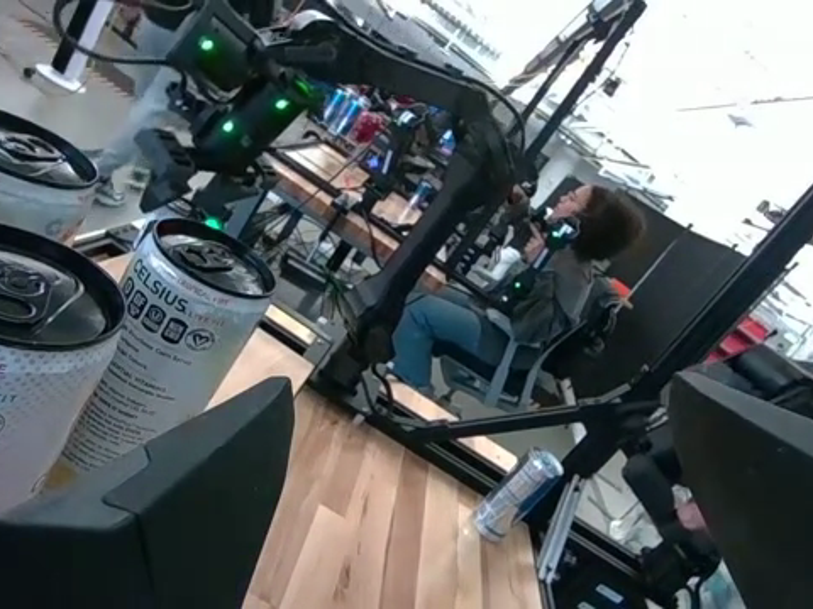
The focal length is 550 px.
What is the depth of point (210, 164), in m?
0.565
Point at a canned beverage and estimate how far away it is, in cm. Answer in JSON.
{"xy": [536, 472], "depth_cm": 71.6}
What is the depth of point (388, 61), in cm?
56.4
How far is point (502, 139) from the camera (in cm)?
65.2
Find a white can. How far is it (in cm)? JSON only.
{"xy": [197, 286], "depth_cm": 20.5}
